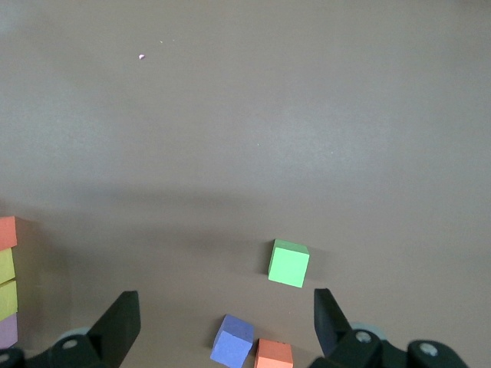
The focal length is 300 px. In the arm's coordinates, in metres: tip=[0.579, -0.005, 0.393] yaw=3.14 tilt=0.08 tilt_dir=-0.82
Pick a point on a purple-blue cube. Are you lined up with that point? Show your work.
Purple-blue cube: at (232, 344)
Going straight down, the gripper lands at: (251, 205)
Offset right in the image ≈ -0.035 m
Offset up in the image ≈ -0.240 m
Image right, in the arm's axes = (cos(yaw), sin(yaw)) = (cos(3.14), sin(3.14)) = (-1.000, 0.002)
Image up, in the arm's axes = (-sin(yaw), cos(yaw)) = (-0.002, -1.000)
Move = offset right × image right + offset up × image up = -0.035 × (-1.000, 0.002) + (-0.240) × (-0.002, -1.000) = (0.035, 0.240) m
Target = tip + move = (0.579, -0.005) + (0.035, 0.240) = (0.614, 0.235) m
Length of the move = √(0.035² + 0.240²) = 0.243 m
Lined up (within 0.02 m)? 0.243 ≥ 0.02, so no
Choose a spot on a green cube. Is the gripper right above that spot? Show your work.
Green cube: at (288, 262)
Going straight down, the gripper lands at: (251, 205)
Offset right in the image ≈ 0.064 m
Offset up in the image ≈ -0.093 m
Image right, in the arm's axes = (cos(yaw), sin(yaw)) = (cos(3.14), sin(3.14)) = (-1.000, 0.002)
Image up, in the arm's axes = (-sin(yaw), cos(yaw)) = (-0.002, -1.000)
Move = offset right × image right + offset up × image up = 0.064 × (-1.000, 0.002) + (-0.093) × (-0.002, -1.000) = (-0.064, 0.093) m
Target = tip + move = (0.579, -0.005) + (-0.064, 0.093) = (0.515, 0.088) m
Length of the move = √((-0.064)² + 0.093²) = 0.113 m
Lined up (within 0.02 m)? 0.113 ≥ 0.02, so no
